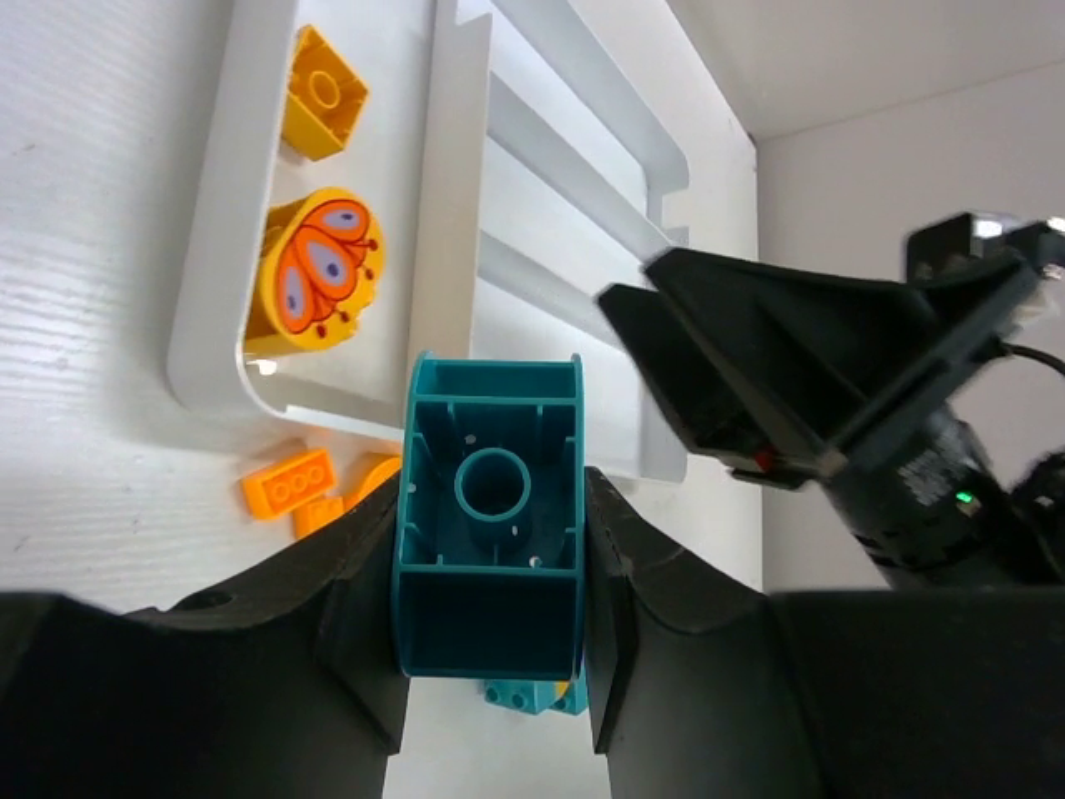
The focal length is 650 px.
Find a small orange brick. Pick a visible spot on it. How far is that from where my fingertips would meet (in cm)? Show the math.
Where the fingertips would meet: at (510, 480), depth: about 14.9 cm
Small orange brick: at (283, 486), depth: about 23.2 cm
Ahead = object depth - fingertip depth = 23.2 - 14.9 = 8.3 cm
Right of the fingertips: about -8.4 cm
Down from the fingertips: about 1.2 cm
Straight-line distance = sqrt(ahead^2 + right^2 + down^2) = sqrt(8.3^2 + (-8.4)^2 + 1.2^2) = 11.9 cm
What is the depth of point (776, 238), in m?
0.86
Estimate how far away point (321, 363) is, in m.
0.26
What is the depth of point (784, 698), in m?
0.04
